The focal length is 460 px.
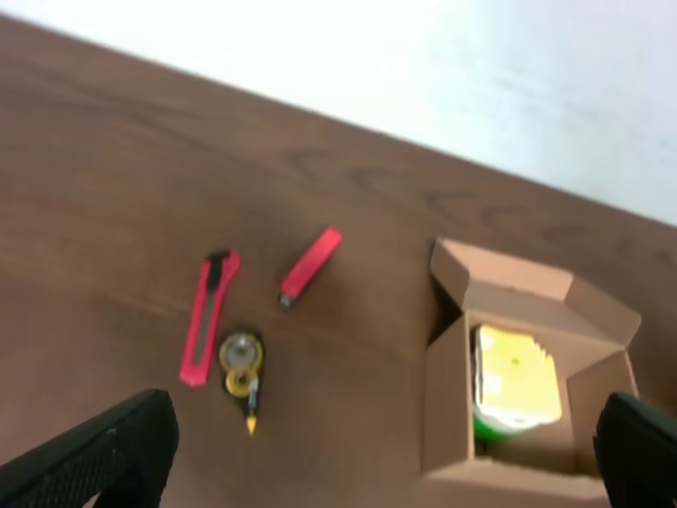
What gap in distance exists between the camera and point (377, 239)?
22.77 inches

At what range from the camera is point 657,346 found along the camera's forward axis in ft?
1.953

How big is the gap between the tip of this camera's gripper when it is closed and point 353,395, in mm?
387

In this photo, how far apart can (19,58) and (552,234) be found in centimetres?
74.4

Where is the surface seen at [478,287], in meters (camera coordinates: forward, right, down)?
(0.534, 0.168, 0.040)

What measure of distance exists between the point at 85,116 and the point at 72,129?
0.025m

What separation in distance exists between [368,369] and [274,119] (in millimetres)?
369

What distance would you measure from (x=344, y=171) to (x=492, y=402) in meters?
0.360

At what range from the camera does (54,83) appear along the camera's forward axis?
1.927ft

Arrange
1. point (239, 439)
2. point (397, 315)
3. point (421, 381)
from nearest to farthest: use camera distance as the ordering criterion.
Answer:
point (239, 439) < point (421, 381) < point (397, 315)

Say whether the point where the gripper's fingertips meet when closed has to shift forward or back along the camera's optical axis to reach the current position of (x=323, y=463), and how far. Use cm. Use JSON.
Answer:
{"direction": "forward", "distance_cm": 33.1}

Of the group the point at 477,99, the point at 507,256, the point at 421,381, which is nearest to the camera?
the point at 421,381

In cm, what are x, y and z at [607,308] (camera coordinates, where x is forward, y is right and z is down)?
(49.5, 30.8, 6.2)

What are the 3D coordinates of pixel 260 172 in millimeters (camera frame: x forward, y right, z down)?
(591, -97, -102)

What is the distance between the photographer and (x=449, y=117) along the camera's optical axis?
64.7 centimetres

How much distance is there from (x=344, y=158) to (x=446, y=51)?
0.191 meters

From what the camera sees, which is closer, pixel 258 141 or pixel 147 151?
pixel 147 151

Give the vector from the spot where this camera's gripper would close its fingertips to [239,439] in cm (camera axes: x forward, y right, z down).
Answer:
(32.7, -9.7, 13.3)

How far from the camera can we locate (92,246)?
488 mm

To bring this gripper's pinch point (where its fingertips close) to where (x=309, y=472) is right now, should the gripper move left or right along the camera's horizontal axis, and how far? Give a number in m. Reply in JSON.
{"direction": "left", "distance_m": 0.034}

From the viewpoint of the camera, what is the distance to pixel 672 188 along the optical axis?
2.238ft

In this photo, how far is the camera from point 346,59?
603 millimetres

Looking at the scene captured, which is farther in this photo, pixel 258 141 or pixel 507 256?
pixel 258 141

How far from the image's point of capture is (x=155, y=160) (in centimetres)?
56.4

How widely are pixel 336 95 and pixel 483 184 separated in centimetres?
25.4

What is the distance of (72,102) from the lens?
1.903ft

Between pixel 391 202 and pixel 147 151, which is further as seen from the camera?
pixel 391 202
